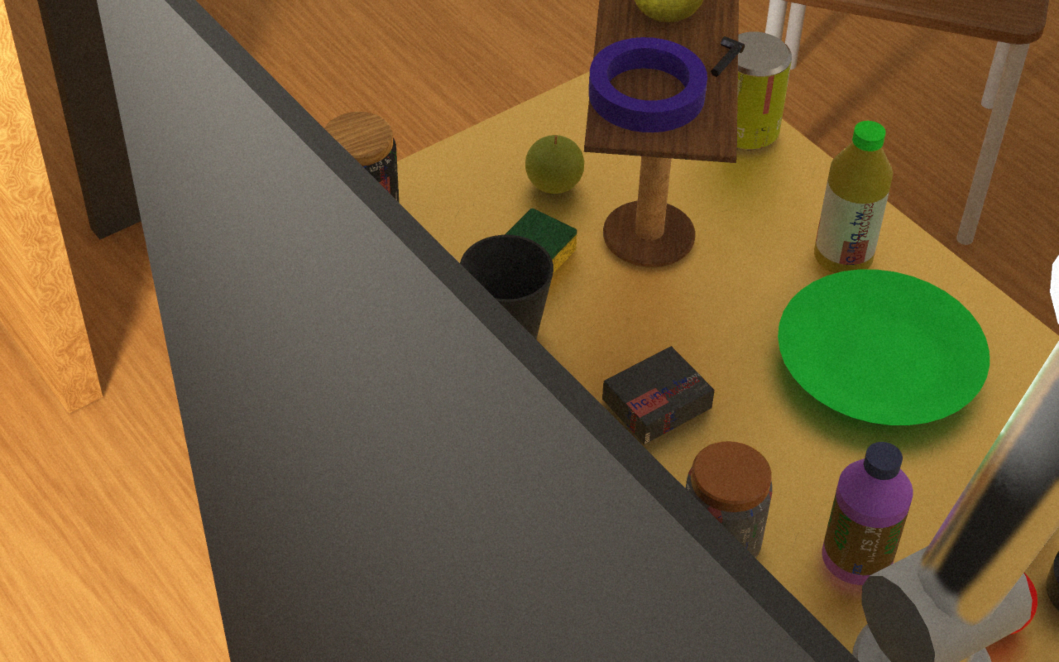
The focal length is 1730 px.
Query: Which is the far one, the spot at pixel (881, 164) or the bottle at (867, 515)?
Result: The spot at pixel (881, 164).
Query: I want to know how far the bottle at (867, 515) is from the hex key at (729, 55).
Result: About 0.46 m.
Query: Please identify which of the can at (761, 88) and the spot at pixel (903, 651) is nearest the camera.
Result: The spot at pixel (903, 651).
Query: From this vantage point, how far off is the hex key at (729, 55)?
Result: About 1.63 m.
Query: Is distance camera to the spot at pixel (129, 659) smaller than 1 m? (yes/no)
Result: No.
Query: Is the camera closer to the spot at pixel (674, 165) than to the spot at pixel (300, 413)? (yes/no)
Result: No.
